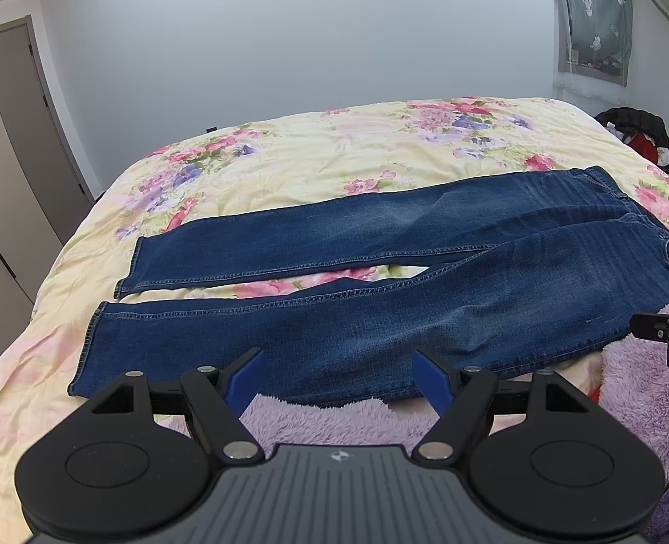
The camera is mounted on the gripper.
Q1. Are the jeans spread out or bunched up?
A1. spread out flat

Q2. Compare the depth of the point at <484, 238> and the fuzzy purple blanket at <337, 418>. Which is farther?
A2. The point at <484, 238>.

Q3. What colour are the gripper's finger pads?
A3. blue

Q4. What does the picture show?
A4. A black gripper with two fingers faces a pair of denim jeans laid out on a bed with a floral cover, in a room with pale walls.

